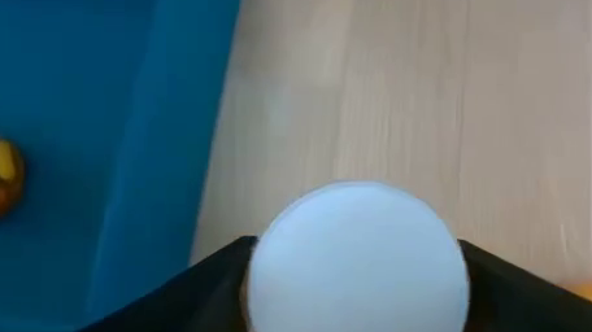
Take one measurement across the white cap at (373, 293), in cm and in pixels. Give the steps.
Actual size ≈ 4.3 cm
Edge pixels: (248, 293), (468, 293)
Size in pixels = 468 − 248 = 220 px
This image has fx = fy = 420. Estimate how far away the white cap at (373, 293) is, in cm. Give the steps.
Depth = focal length × actual size / size in pixels = 420 × 4.3 / 220 = 8.2 cm
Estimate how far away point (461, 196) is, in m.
0.155
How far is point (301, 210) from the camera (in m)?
0.087
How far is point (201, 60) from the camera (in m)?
0.136
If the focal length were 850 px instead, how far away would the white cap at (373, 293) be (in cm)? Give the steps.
Depth = focal length × actual size / size in pixels = 850 × 4.3 / 220 = 16.6 cm
